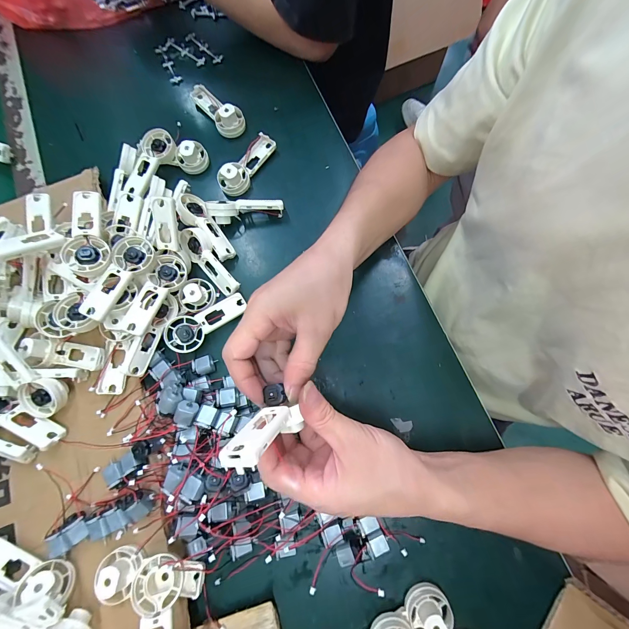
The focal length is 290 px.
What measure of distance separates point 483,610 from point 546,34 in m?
0.47

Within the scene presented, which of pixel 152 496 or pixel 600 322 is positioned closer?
pixel 600 322

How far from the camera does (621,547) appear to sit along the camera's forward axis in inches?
9.10

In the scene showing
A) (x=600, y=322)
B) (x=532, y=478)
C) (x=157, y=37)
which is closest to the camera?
(x=600, y=322)

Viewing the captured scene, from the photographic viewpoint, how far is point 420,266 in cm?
44.3

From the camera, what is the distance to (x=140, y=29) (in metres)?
0.45

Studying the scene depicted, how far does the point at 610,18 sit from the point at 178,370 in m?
0.43

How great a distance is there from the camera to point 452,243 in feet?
1.18

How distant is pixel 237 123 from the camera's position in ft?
1.30

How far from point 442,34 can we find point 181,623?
5.481ft

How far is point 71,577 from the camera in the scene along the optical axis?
0.877 feet

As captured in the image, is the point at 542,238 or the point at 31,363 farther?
the point at 31,363

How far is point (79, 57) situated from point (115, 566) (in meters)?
0.66

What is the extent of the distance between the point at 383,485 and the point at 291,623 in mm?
200

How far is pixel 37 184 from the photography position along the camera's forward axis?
0.39 meters

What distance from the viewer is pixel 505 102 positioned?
0.23 meters

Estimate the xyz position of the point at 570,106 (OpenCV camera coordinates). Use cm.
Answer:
(17.0, -13.8, 19.3)

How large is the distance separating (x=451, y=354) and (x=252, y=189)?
320mm

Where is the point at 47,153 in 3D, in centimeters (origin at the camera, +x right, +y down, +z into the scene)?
(-36.9, -22.2, 40.3)

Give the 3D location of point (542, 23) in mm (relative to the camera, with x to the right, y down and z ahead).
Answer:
(157, -200, 201)

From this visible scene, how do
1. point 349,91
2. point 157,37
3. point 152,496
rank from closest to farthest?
point 152,496
point 157,37
point 349,91

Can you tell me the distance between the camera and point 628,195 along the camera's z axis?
163 millimetres
